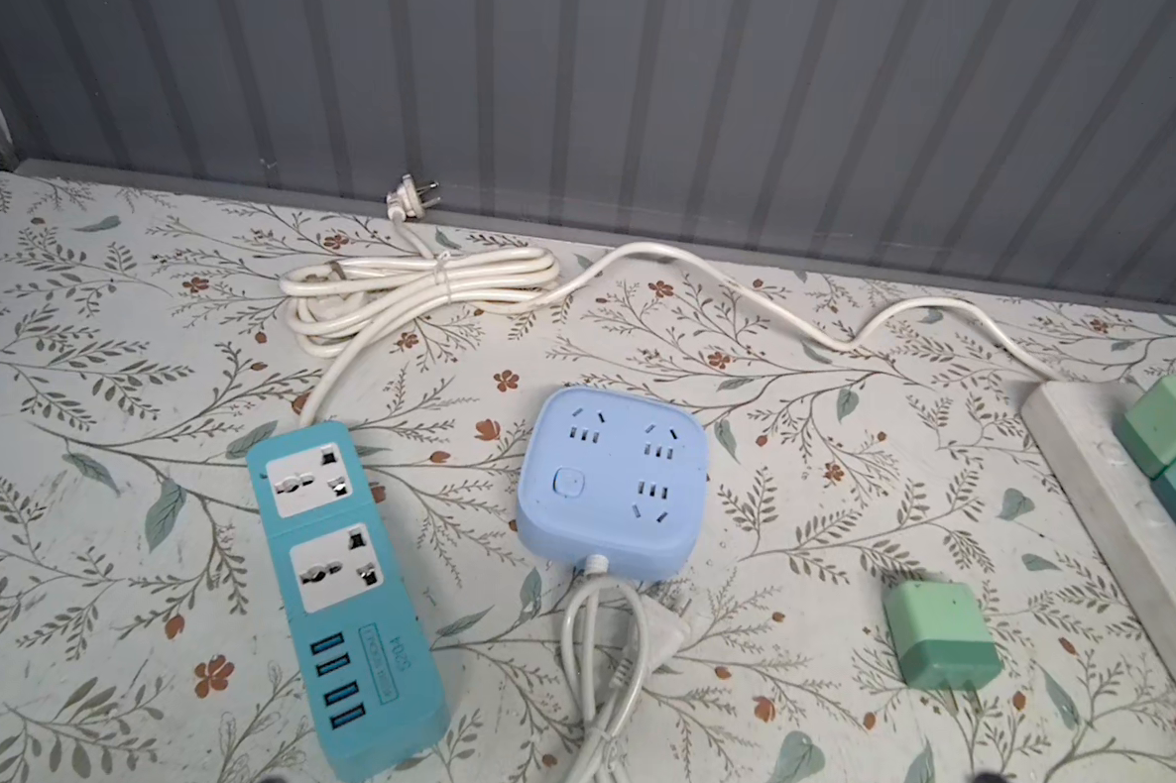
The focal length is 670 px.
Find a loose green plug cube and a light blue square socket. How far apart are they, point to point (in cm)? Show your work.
Loose green plug cube: pixel (940, 638), depth: about 32.8 cm
Light blue square socket: pixel (613, 490), depth: about 35.1 cm
Difference in the image plane: about 17.4 cm
Depth difference = 35.1 - 32.8 = 2.3 cm
Total distance = sqrt(difference in the image plane^2 + depth difference^2) = sqrt(17.4^2 + 2.3^2) = 17.6 cm
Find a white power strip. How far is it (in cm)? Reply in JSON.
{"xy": [1089, 455], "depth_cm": 41.8}
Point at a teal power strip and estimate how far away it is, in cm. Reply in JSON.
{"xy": [345, 599], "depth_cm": 29.4}
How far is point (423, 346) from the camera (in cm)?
43.5
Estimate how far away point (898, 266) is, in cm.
59.9
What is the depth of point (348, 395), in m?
0.402
